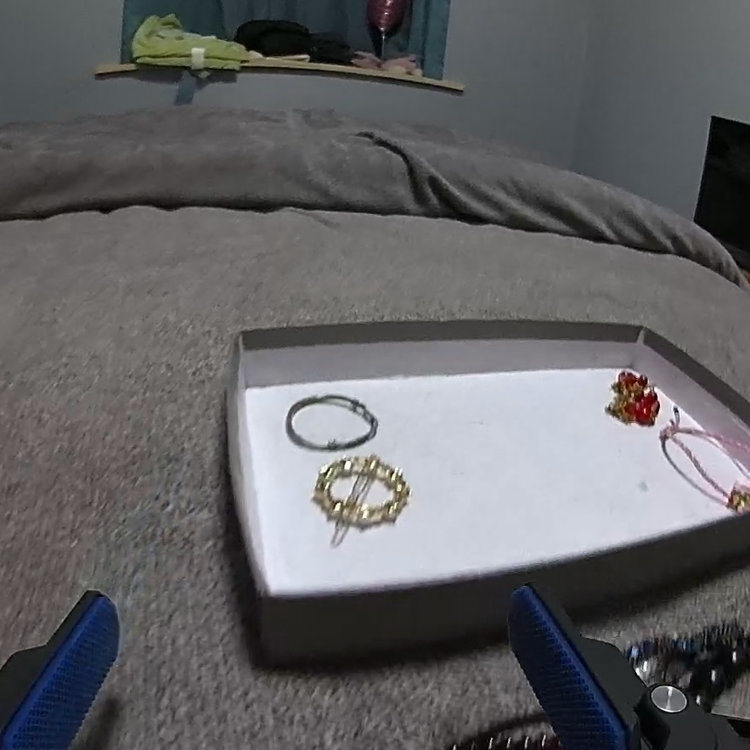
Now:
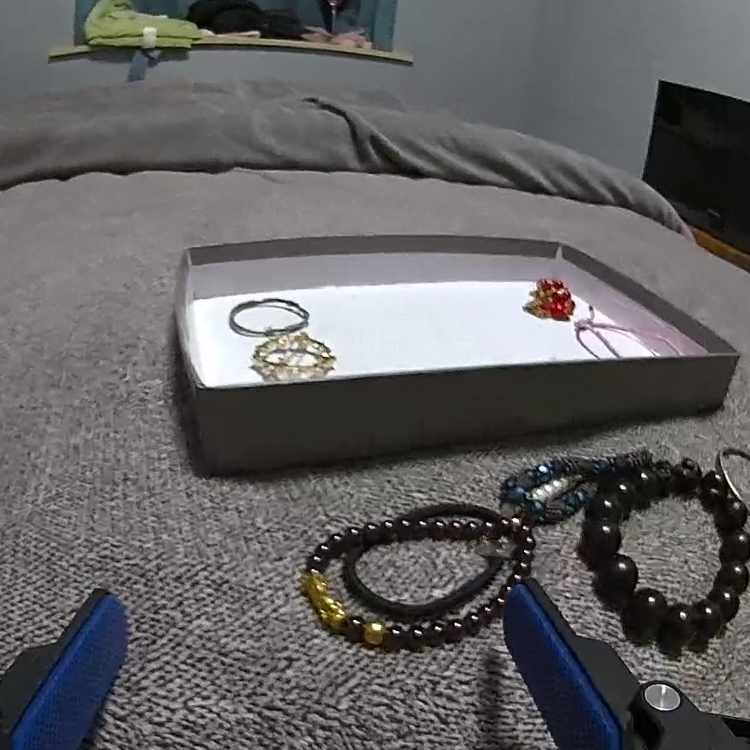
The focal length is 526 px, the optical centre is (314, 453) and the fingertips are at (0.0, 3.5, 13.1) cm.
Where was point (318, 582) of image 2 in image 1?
out of view
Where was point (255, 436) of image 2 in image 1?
[325, 638]
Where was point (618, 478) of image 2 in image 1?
[710, 667]
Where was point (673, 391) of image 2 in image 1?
out of view
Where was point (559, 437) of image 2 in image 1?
[648, 599]
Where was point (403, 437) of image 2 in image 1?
[490, 624]
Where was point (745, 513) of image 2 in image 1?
out of view
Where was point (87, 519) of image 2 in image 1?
[130, 739]
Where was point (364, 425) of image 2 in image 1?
[447, 618]
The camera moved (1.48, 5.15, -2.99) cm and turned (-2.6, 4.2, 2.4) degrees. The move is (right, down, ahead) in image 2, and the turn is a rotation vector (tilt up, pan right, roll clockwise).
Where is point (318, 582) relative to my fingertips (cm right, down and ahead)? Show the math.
Match in image 1: out of view, so can't triangulate
Depth ≈ 13.5 cm
Right of the camera = (x - centre x) * depth / focal length = (318 - 314) * 13.5 / 526 = 0.1 cm
Down from the camera = (y - centre y) * depth / focal length = (582 - 453) * 13.5 / 526 = 3.3 cm
Offset = (right, down, depth) - fingertips = (0.1, 3.3, 13.5) - (0.0, 3.5, 13.1) = (0.1, -0.2, 0.4) cm
Would closing now pinch that exact spot? yes
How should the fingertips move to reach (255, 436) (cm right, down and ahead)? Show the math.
Match in image 1: (325, 638)
Lens distortion: small
With the camera's turn undone = (325, 638) rotated by (2.6, -4.2, -2.4) degrees = (294, 612)
Disparity in y = 612 - 436 = 176 px
Pixels from centre = 612 - 453 = 159 px
Depth = (focal length * move down - pixels from centre * move ahead) / disparity = (526 * 5.15 - 159 * (-2.99)) / 176 = (2708.9 - (-475.41)) / 176 = 3184.31 / 176 = 18.1 cm
Right of the camera = (x - centre x) * depth / focal length = (255 - 314) * 18.1 / 526 = -2.0 cm
Down from the camera = (y - centre y) * depth / focal length = (436 - 453) * 18.1 / 526 = -0.6 cm
Offset = (right, down, depth) - fingertips = (-2.0, -0.6, 18.1) - (0.0, 3.5, 13.1) = (-2.0, -4.1, 5.0) cm
Would closing now pinch that exact spot? no
